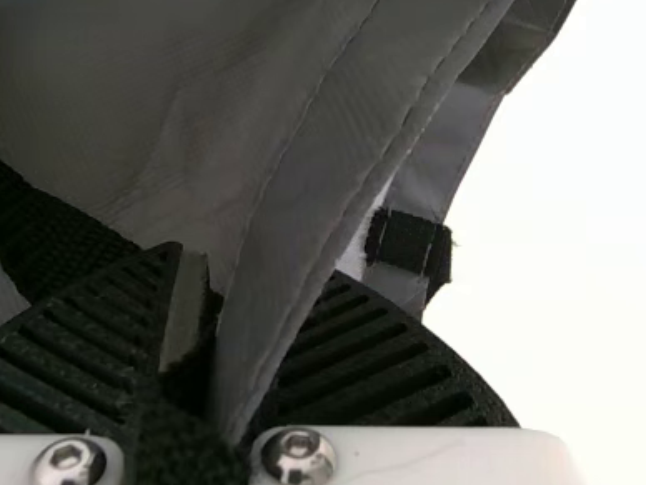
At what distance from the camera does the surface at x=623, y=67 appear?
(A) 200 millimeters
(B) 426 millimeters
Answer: (B)
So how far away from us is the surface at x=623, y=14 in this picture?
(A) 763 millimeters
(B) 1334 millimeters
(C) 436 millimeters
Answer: (C)
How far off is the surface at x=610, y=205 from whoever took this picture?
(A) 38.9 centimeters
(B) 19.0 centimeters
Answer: (A)
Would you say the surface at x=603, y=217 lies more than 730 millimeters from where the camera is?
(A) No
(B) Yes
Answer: (A)
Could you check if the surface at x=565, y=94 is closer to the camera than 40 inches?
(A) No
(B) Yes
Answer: (B)
